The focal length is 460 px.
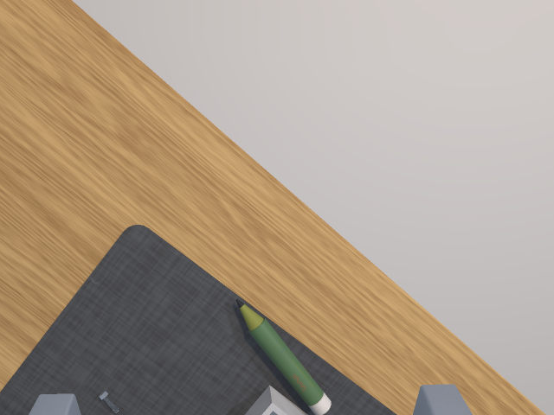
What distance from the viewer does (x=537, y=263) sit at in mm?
1042

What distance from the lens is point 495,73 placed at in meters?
0.997

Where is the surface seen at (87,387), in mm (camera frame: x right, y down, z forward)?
(-150, 143, 361)

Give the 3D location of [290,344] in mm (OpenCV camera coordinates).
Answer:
(11, 110, 371)

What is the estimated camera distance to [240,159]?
1.169 feet

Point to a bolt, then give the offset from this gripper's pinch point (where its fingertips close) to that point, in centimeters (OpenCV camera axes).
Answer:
[108, 401], offset (-12.5, 9.9, 23.3)

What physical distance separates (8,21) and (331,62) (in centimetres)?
72.5

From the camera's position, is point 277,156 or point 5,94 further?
point 277,156

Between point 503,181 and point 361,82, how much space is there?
14.79 inches

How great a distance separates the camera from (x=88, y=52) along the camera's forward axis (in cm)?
34.0

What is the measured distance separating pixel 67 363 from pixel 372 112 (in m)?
0.793

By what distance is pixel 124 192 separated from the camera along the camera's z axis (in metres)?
0.351

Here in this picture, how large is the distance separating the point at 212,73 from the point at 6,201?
2.185ft

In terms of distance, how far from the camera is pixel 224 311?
36.5 centimetres

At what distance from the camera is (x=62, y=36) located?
13.28 inches

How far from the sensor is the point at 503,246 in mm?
1032

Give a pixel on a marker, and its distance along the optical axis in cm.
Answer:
(286, 360), 35.5 cm
